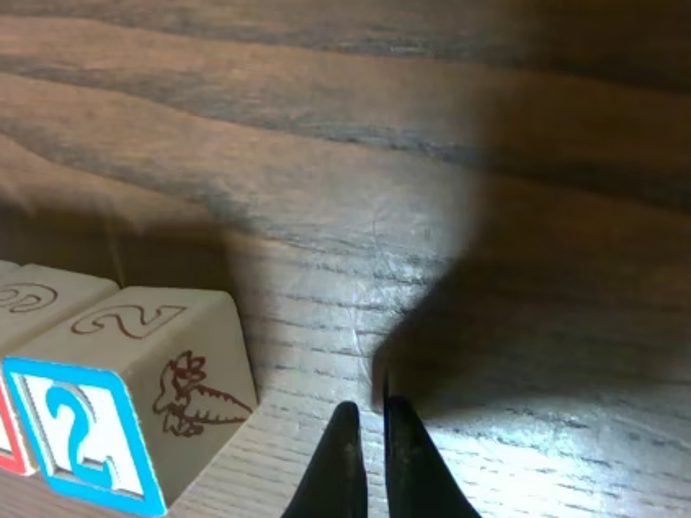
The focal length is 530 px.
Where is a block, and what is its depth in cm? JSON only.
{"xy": [129, 383], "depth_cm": 8.1}
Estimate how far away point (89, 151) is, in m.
0.11
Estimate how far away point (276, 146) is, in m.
0.09
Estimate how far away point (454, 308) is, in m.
0.09
